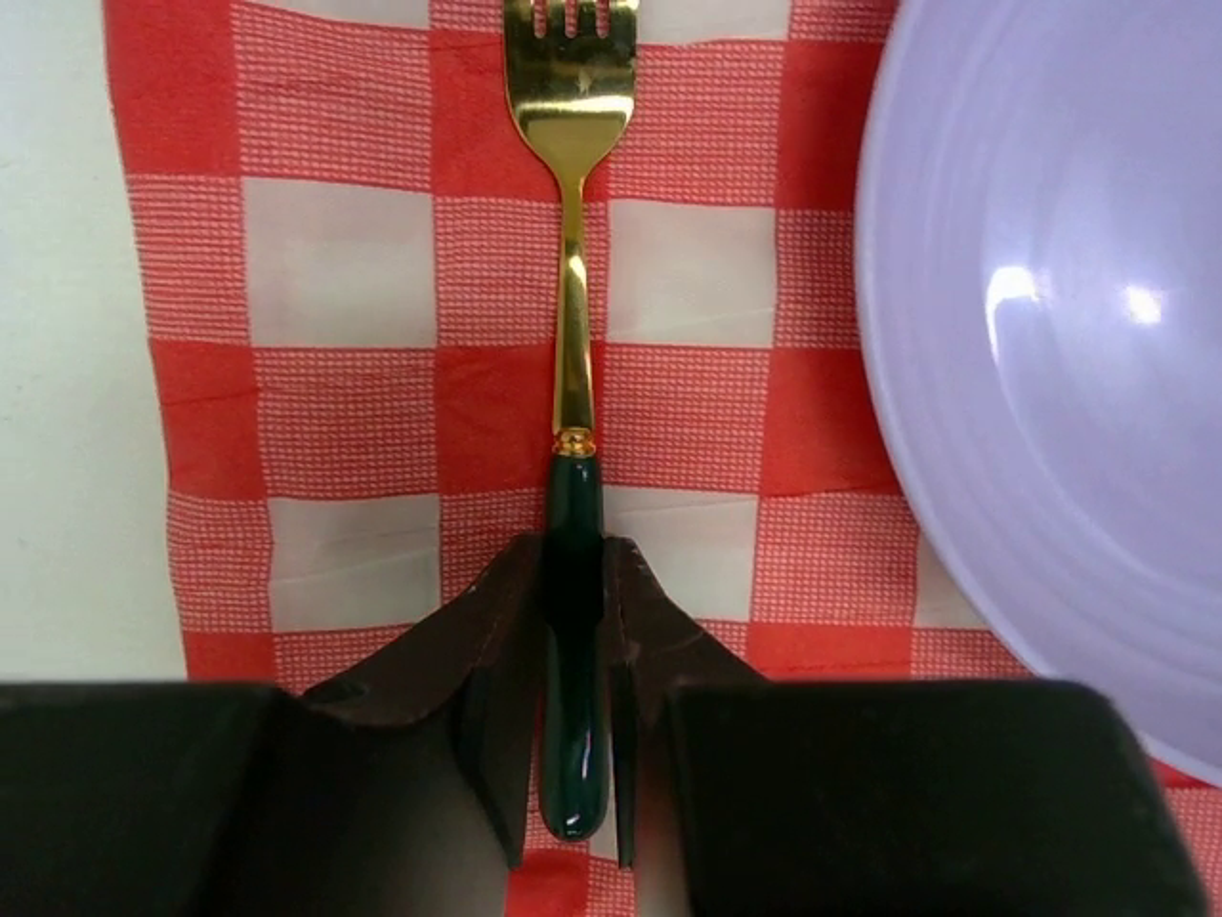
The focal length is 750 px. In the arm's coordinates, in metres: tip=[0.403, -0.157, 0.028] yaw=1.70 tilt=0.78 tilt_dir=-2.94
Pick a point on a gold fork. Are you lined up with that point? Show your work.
Gold fork: at (569, 81)
Going straight down, the gripper lands at: (586, 550)
Offset right in the image ≈ -0.001 m
Offset up in the image ≈ 0.086 m
Image right, in the arm's axes = (cos(yaw), sin(yaw)) = (cos(1.70), sin(1.70)) = (-0.129, 0.992)
Image up, in the arm's axes = (-sin(yaw), cos(yaw)) = (-0.992, -0.129)
Move = offset right * image right + offset up * image up = -0.001 * (-0.129, 0.992) + 0.086 * (-0.992, -0.129) = (-0.085, -0.012) m
Goal = tip + move = (0.403, -0.157) + (-0.085, -0.012) = (0.318, -0.169) m
Length of the move = sqrt((-0.085)^2 + (-0.012)^2) = 0.086 m
Lined up (within 0.02 m)? 0.086 >= 0.02, so no
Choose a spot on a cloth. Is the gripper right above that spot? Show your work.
Cloth: at (346, 211)
Going straight down, the gripper lands at: (586, 550)
Offset right in the image ≈ -0.039 m
Offset up in the image ≈ 0.063 m
Image right, in the arm's axes = (cos(yaw), sin(yaw)) = (cos(1.70), sin(1.70)) = (-0.129, 0.992)
Image up, in the arm's axes = (-sin(yaw), cos(yaw)) = (-0.992, -0.129)
Move = offset right * image right + offset up * image up = -0.039 * (-0.129, 0.992) + 0.063 * (-0.992, -0.129) = (-0.057, -0.047) m
Goal = tip + move = (0.403, -0.157) + (-0.057, -0.047) = (0.346, -0.204) m
Length of the move = sqrt((-0.057)^2 + (-0.047)^2) = 0.074 m
Lined up (within 0.02 m)? 0.074 >= 0.02, so no
